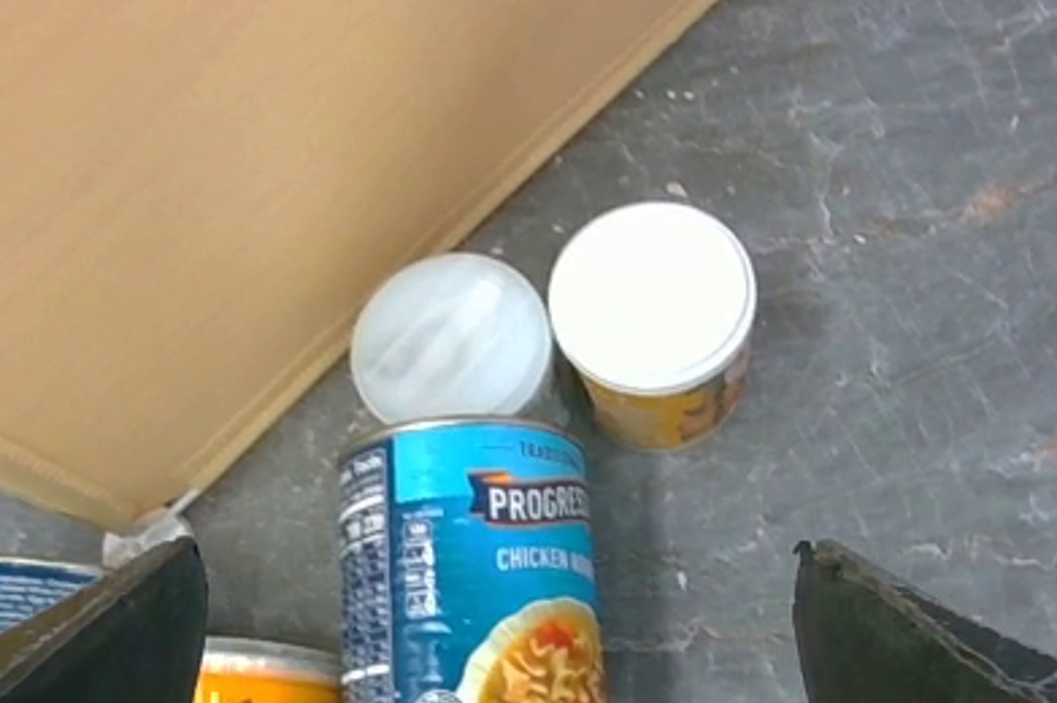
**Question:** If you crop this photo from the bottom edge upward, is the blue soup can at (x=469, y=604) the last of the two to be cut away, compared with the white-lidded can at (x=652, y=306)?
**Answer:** no

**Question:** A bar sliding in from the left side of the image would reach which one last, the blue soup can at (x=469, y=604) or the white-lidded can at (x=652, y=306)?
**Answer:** the white-lidded can

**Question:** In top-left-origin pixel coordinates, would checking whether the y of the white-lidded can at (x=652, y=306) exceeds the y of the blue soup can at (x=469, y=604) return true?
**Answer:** no

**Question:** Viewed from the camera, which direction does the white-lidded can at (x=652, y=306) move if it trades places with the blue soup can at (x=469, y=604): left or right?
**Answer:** left

